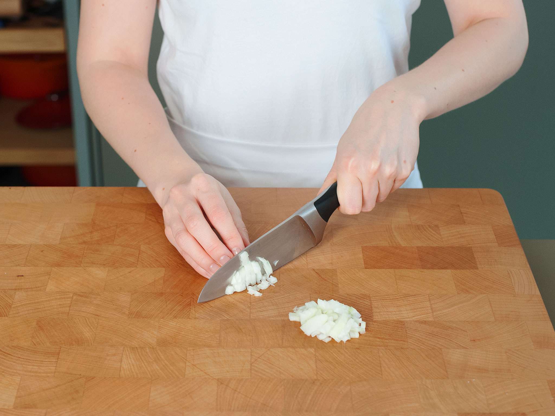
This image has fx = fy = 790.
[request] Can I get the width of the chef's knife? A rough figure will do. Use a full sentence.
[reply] To fit around the chef's knife, the fingers should spread 42 mm.
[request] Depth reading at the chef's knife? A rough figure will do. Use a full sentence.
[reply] From the viewpoint of this photo, the chef's knife is 897 mm away.
